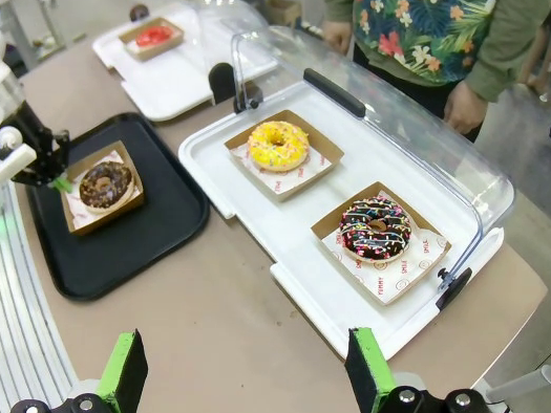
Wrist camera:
Operator: Find the distance between pixel (423,196) and the camera. [inches] Return JSON.
Robot: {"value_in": 21.3}
Operator: Depth to pixel (210,190), please. [inches] Return JSON.
Robot: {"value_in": 21.6}
Operator: Give me the range from the camera to pixel (225,149). [inches] Return JSON.
Robot: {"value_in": 24.4}
Operator: Compare pixel (417,16) with pixel (429,353): which one is closer to the camera? Return JSON.
Robot: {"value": "pixel (429,353)"}
Operator: At what distance from the camera does pixel (410,179) appear? [inches] Return JSON.
Robot: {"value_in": 22.0}
Operator: What is the distance between the camera and pixel (192,77)? [inches] Return JSON.
Robot: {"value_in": 29.6}
Operator: In the actual world, pixel (192,77) is how far from pixel (423,196)? [inches] Return JSON.
Robot: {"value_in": 20.3}
